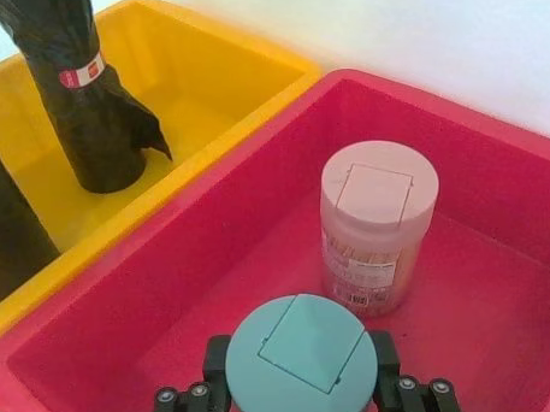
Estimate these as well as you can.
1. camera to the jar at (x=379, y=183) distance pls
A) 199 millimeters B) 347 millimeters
A
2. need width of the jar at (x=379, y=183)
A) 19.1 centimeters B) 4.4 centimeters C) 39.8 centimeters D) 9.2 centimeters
B
